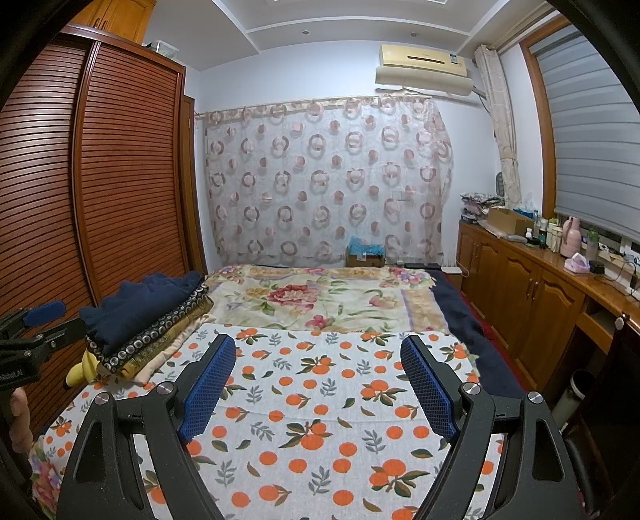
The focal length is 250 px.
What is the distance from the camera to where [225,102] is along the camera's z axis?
1848 millimetres

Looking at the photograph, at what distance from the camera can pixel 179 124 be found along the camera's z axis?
110.4 centimetres

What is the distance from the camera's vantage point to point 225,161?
80.67 inches

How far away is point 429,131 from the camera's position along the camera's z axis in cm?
171.1

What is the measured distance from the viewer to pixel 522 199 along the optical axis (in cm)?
141.5

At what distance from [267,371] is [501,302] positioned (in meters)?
1.465

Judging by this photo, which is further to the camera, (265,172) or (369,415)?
(265,172)

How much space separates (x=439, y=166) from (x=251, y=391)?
210.9cm

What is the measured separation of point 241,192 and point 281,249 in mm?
648

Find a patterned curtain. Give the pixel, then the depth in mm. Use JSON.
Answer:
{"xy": [328, 180], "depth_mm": 2022}

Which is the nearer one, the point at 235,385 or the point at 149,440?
the point at 149,440

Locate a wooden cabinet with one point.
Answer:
(540, 292)

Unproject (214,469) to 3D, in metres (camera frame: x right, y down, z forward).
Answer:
(-0.143, 0.264, 0.244)

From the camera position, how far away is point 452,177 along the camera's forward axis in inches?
71.58

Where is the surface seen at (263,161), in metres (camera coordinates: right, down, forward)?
(-0.492, -0.995, 2.022)

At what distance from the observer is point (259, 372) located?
0.430 metres

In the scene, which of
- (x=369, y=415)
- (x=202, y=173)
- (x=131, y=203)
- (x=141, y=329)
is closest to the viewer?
(x=369, y=415)

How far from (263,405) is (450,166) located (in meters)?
2.167

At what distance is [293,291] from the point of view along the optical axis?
1265mm
